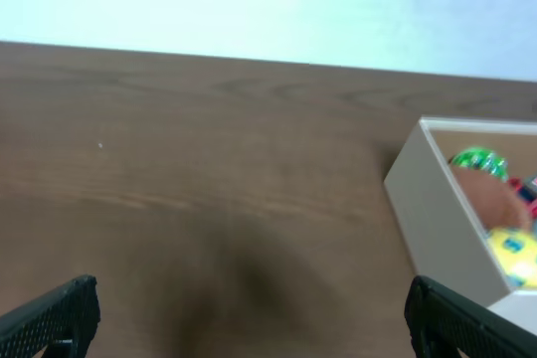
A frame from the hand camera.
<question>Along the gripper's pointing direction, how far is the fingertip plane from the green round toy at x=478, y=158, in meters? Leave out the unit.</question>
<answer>0.255</answer>
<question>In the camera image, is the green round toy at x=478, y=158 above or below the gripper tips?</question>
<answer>above</answer>
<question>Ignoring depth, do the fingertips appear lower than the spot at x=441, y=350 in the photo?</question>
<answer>no</answer>
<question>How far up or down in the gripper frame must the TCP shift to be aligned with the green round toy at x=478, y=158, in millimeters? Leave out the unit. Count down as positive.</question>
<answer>61</answer>
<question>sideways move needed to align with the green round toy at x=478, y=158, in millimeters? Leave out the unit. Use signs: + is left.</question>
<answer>-252</answer>
